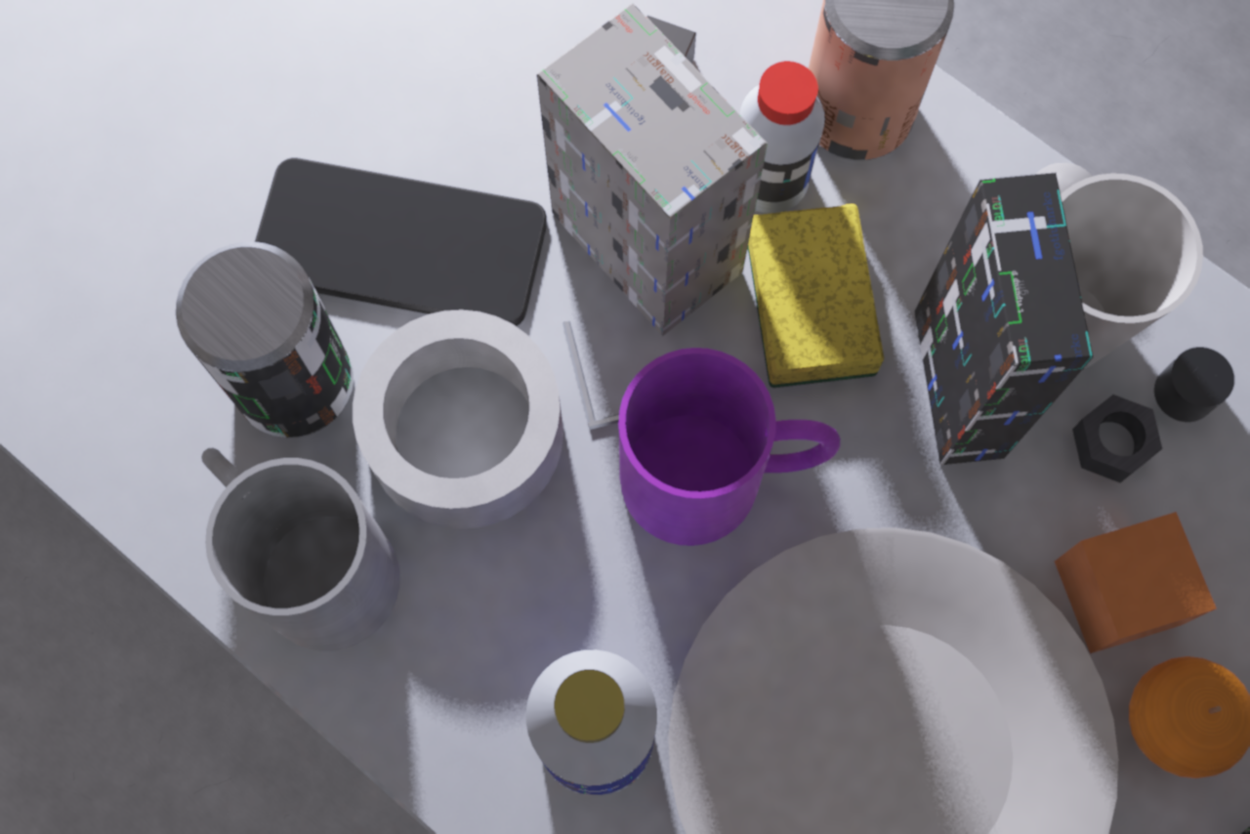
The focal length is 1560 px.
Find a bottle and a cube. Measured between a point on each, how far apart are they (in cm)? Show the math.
Bottle: at (593, 722), depth ≈ 65.8 cm
Cube: at (1134, 582), depth ≈ 77.6 cm
Gap across the image ≈ 27.0 cm
Depth gap = 77.6 - 65.8 = 11.8 cm
Total distance = sqrt(gap across the image^2 + depth gap^2) = sqrt(27.0^2 + 11.8^2) = 29.5 cm
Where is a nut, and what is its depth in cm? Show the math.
Position in the image: (1133, 422)
Edges: (1081, 466), (1153, 409)
Apparent size = sqrt((1153 - 1081)^2 + (466 - 409)^2) = 92 px
Real size ≈ 4.9 cm
Depth = focal length * real size / apparent size = 1560 * 4.9 / 92 = 83.1 cm
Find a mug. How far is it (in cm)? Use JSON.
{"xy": [704, 444], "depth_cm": 84.6}
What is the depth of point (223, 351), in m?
0.737
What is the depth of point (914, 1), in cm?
79.0
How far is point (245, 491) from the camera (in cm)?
74.3
